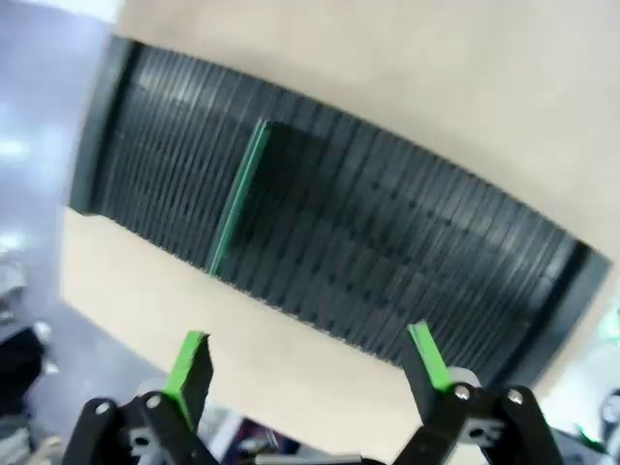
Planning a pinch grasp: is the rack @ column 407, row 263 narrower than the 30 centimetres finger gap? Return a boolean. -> True
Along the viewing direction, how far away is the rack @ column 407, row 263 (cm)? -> ~27.2 centimetres.
